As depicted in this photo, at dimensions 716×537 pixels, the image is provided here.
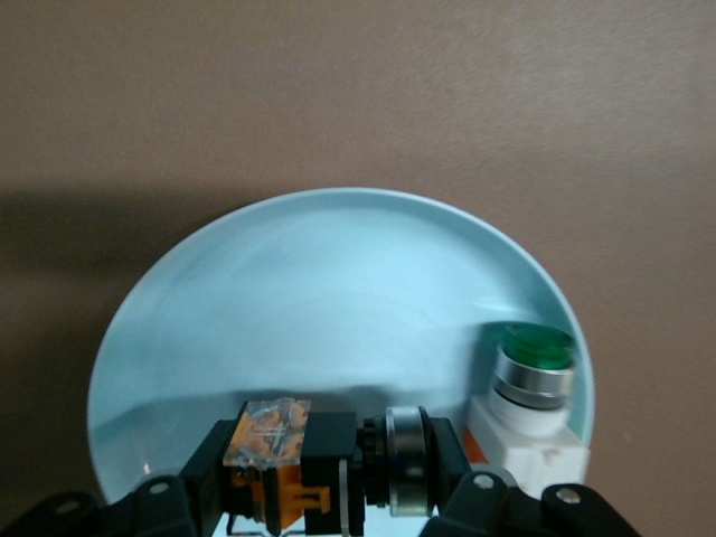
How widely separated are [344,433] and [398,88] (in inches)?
4.52

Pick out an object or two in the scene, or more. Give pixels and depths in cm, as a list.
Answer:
- orange switch (318, 461): 12.6 cm
- white-and-green component (531, 385): 15.0 cm
- pale blue plate (337, 281): 16.0 cm

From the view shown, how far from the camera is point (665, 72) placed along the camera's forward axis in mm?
151

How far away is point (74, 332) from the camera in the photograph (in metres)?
0.159

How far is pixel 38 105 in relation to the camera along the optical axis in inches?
5.45

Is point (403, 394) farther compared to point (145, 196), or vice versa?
point (403, 394)

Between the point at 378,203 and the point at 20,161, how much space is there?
120mm

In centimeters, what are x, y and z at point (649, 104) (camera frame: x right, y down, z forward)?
(10.3, -6.0, 15.4)

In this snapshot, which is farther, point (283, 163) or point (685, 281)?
point (685, 281)

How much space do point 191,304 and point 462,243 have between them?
0.327ft

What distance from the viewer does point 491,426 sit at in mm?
159

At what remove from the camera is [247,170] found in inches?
5.87

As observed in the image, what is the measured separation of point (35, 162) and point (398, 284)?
131mm

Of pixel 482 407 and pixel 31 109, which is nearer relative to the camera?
pixel 31 109

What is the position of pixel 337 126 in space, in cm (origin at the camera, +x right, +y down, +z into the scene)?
(-0.8, -5.0, 14.8)

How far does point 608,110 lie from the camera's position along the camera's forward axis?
6.04 inches

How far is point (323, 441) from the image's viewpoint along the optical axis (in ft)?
0.437

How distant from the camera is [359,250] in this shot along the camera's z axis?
6.15 inches
